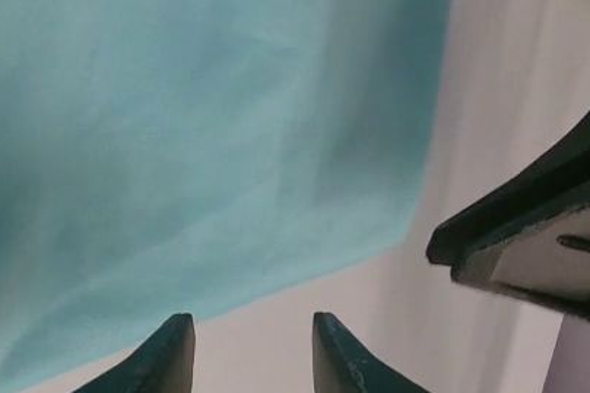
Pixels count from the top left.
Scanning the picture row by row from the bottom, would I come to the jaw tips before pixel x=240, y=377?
no
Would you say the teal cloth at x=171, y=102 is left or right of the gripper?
left
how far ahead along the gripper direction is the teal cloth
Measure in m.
0.059m
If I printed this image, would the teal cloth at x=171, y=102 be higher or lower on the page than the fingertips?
higher
